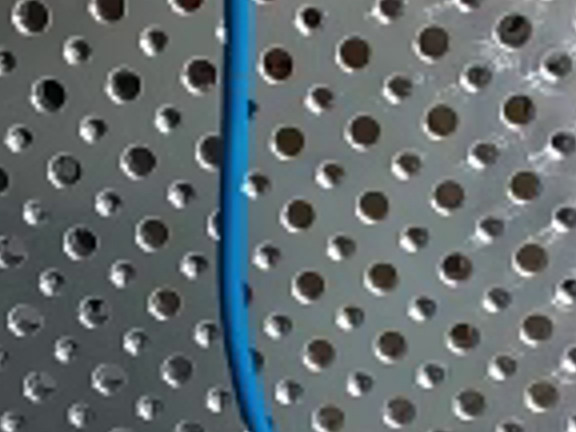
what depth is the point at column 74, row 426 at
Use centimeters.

approx. 34.1 cm

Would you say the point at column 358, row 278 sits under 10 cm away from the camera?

no

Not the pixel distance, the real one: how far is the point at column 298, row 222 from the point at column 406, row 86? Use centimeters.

approx. 4.7 cm

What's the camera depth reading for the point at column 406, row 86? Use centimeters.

approx. 31.7 cm

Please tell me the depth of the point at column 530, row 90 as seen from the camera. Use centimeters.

approx. 31.1 cm

